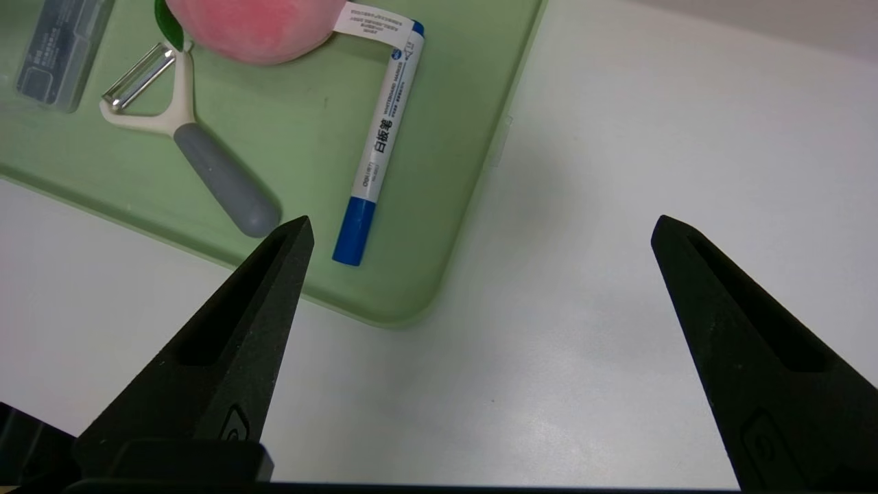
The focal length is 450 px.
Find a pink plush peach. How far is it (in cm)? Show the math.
Pixel: (260, 31)
Edge pixels: (186, 32), (332, 32)
Span in pixels = 332 − 186 = 146 px
Actual span ≈ 7.4 cm
Distance = focal length × actual span ÷ span in pixels = 450 × 7.4 ÷ 146 = 22.8 cm
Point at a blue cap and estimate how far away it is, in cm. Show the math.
Pixel: (361, 208)
Edge pixels: (345, 264), (363, 199)
Span in pixels = √((363 − 345)² + (264 − 199)²) = 67 px
Actual span ≈ 3.8 cm
Distance = focal length × actual span ÷ span in pixels = 450 × 3.8 ÷ 67 = 25.5 cm
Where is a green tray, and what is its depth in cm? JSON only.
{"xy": [285, 112], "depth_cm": 27.6}
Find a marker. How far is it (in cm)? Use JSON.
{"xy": [403, 59], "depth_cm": 25.2}
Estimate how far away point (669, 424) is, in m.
0.242
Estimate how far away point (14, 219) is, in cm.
29.8
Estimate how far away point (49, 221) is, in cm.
29.5
